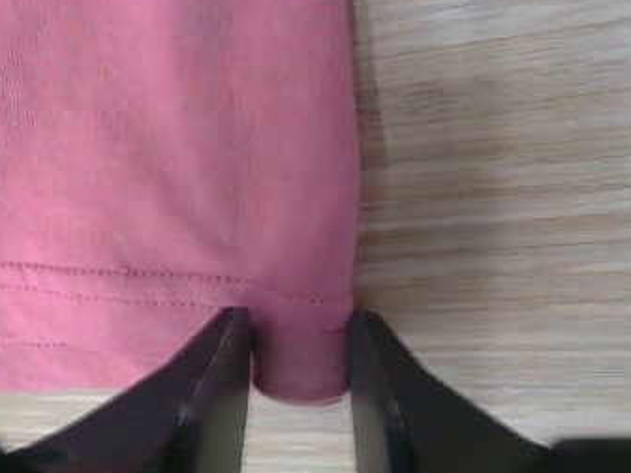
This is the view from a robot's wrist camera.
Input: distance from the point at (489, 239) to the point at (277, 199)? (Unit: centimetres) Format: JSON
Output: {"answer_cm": 4.0}
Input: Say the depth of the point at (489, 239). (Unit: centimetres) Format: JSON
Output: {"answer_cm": 13.7}
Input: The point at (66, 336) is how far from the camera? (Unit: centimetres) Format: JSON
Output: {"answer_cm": 16.3}
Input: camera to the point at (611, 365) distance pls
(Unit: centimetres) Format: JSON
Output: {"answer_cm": 13.9}
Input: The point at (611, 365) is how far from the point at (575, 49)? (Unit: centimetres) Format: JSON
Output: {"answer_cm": 6.0}
